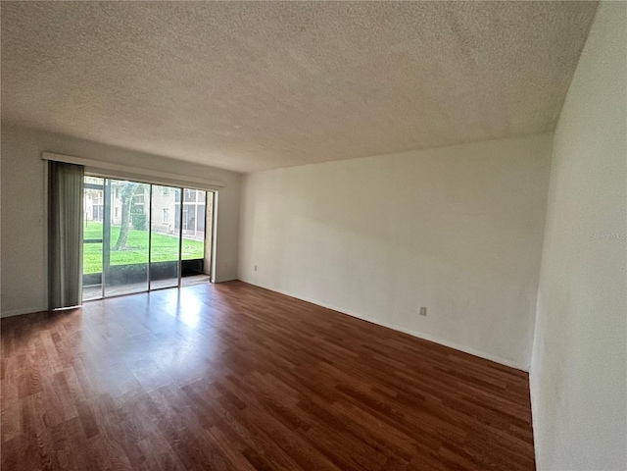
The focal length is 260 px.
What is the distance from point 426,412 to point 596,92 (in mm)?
2258

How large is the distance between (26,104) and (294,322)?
12.6ft

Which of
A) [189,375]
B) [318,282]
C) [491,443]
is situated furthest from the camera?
[318,282]

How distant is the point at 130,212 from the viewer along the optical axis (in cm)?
458

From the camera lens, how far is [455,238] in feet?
10.9

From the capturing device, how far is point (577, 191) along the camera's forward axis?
131 cm

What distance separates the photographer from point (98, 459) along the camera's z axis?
157 centimetres

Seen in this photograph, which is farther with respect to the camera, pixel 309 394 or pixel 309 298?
pixel 309 298

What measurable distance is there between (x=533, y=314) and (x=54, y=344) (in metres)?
5.15

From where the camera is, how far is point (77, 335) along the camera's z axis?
3125 millimetres

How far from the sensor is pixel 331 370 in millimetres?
2658

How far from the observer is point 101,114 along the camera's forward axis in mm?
2850

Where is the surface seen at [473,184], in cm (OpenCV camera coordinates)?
(192, -60, 317)

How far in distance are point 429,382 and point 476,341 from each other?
3.43 feet

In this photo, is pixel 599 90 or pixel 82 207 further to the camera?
pixel 82 207

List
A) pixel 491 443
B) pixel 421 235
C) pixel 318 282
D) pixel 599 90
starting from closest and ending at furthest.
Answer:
pixel 599 90 → pixel 491 443 → pixel 421 235 → pixel 318 282

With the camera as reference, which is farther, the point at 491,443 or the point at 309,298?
the point at 309,298

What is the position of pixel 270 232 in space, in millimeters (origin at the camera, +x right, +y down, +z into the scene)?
(-907, -73, 5641)

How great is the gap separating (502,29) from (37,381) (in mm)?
4153

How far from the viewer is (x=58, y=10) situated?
1407mm

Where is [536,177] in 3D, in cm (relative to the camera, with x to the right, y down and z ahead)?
(234, -61, 278)

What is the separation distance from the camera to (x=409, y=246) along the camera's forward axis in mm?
3691

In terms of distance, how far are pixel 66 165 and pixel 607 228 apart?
5.48 metres
